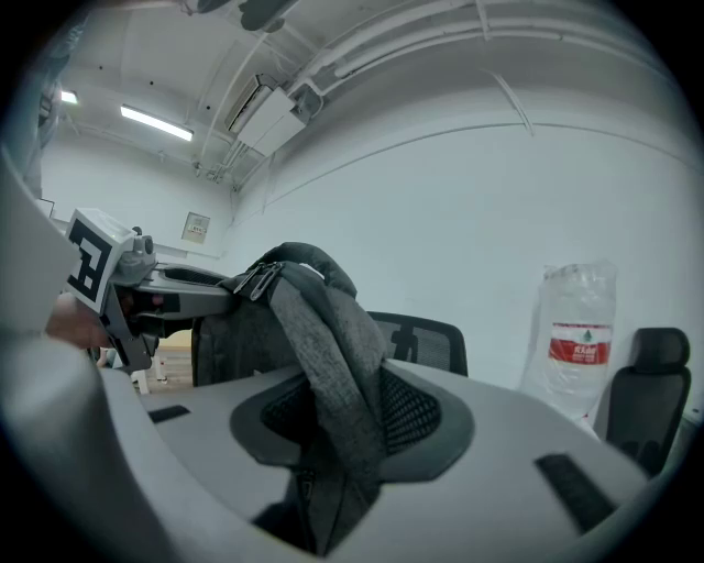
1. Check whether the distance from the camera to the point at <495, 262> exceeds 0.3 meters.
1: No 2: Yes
2
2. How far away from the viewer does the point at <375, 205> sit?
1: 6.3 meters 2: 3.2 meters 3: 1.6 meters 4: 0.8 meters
4
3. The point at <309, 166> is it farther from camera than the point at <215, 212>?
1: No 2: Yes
1
